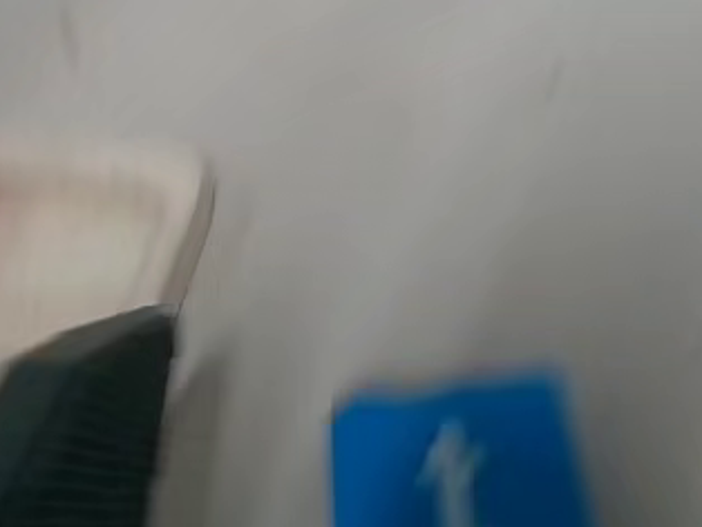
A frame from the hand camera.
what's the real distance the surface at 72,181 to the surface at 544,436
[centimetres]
Estimated: 8.9 cm.
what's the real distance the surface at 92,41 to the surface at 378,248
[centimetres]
Estimated: 7.6 cm.
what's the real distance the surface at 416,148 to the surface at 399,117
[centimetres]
Estimated: 0.8 cm.
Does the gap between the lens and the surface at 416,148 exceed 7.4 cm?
yep
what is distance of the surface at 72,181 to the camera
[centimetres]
The surface at 72,181 sits about 15.0 cm away.
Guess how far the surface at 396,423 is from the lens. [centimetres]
I'd estimate 10.9 cm.
